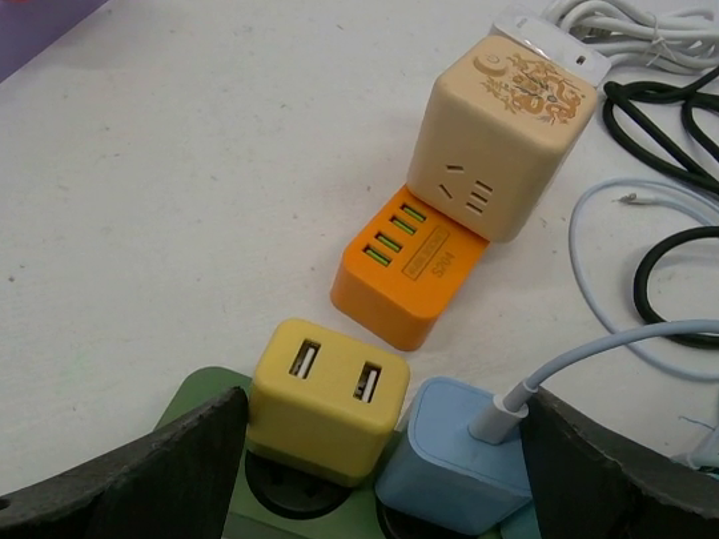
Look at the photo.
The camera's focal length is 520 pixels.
Prompt: To end up at the orange USB hub, does the light blue plug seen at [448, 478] have to move farther from the camera or closer to it?
Response: farther

Prompt: With an aperture of 2.3 centimetres, is the gripper too narrow for the orange USB hub? Reply YES or NO.
Response: YES

Prompt: Measured from the orange USB hub, is the light blue plug up or down in the camera frame?
Response: down

